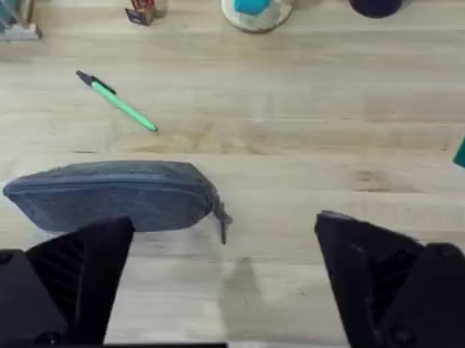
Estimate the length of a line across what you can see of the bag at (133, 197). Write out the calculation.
True size ≈ 24.2 cm
Endpoints: (3, 189), (221, 203)
Size in pixels = sqrt((221 - 3)^2 + (203 - 189)^2) = 218 px
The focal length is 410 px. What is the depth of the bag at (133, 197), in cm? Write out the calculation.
Distance = focal length * true size / size in pixels = 410 * 24.2 / 218 = 45.5 cm
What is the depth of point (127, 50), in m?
0.58
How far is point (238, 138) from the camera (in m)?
0.53
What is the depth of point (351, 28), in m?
0.56
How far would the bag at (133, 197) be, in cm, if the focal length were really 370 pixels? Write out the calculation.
Distance = focal length * true size / size in pixels = 370 * 24.2 / 218 = 41.1 cm
